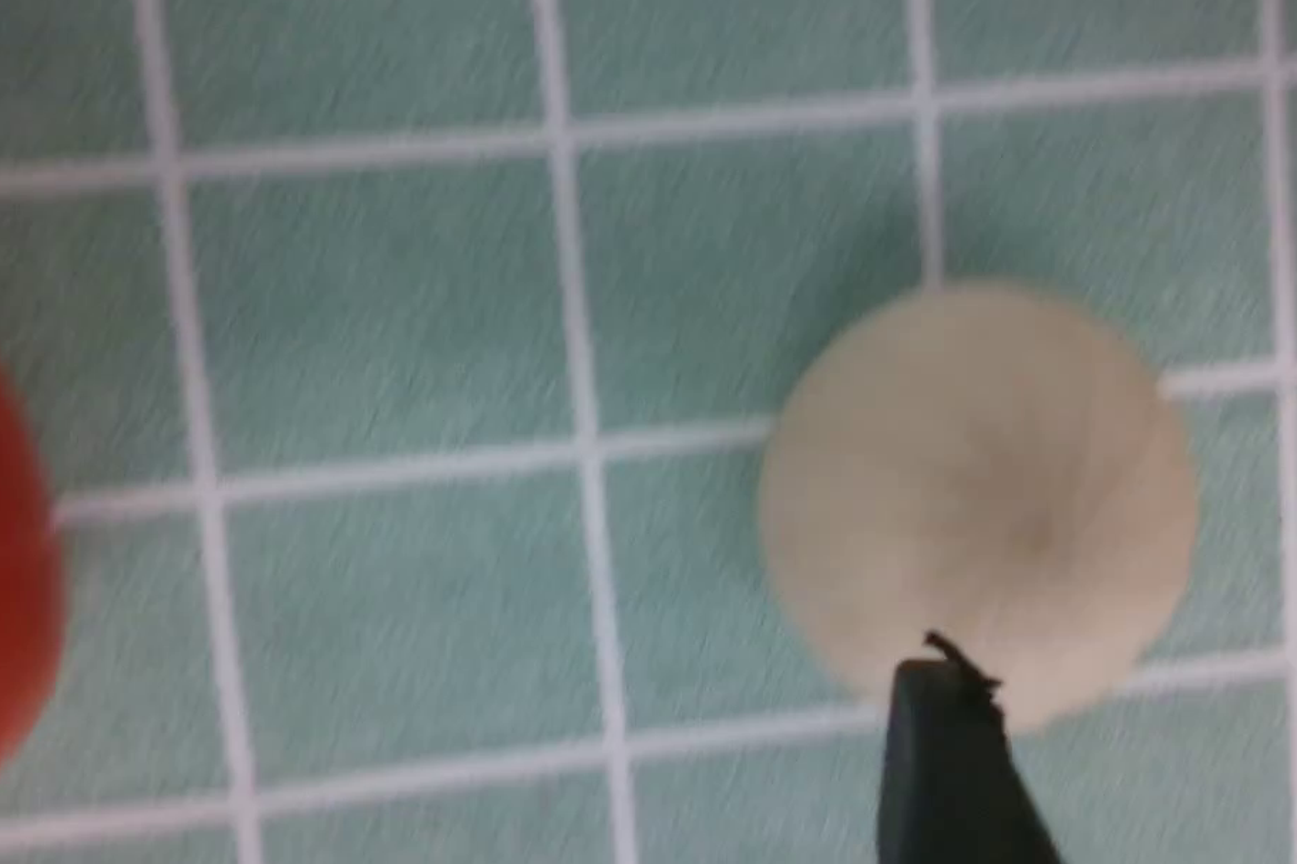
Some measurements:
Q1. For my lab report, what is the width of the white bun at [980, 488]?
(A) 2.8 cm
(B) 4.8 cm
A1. B

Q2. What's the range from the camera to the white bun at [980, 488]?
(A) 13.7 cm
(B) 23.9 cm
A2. A

